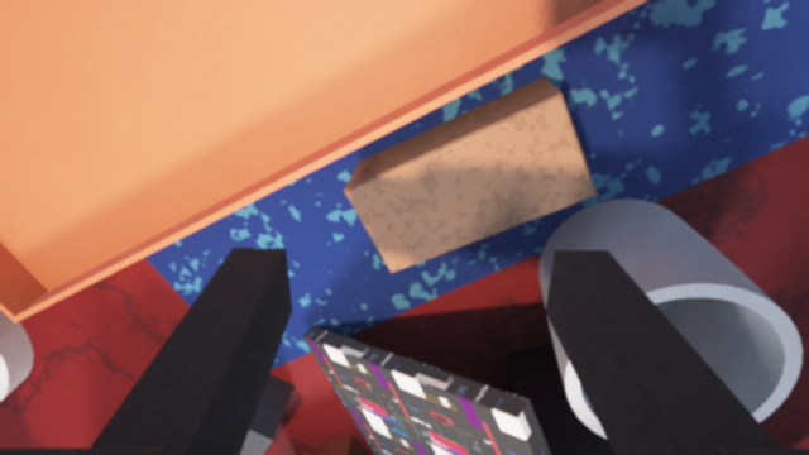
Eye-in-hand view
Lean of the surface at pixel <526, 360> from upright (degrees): 0
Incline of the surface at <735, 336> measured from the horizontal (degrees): 89
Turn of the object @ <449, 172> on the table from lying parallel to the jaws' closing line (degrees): 27
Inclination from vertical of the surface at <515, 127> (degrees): 90
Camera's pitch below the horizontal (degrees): 63
